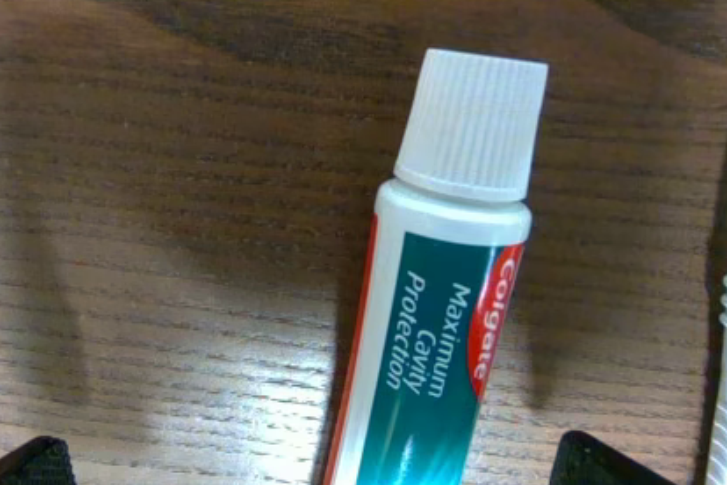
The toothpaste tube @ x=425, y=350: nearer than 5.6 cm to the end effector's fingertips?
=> yes
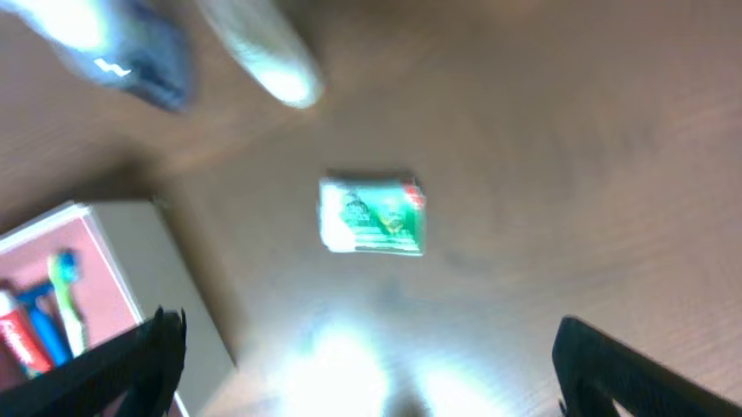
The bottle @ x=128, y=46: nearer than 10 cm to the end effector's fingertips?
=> no
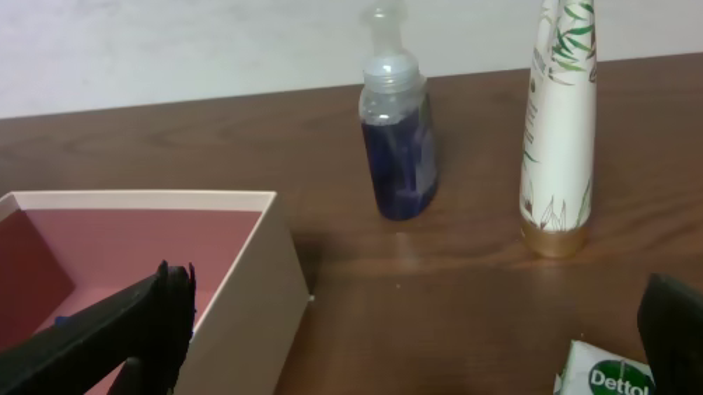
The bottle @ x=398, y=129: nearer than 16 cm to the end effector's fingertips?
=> no
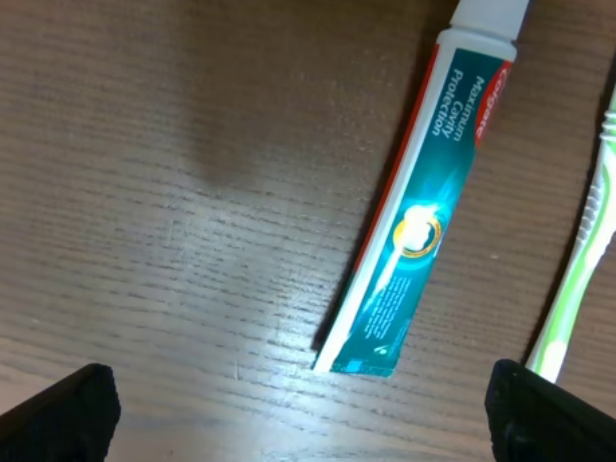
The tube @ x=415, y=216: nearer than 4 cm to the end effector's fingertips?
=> no
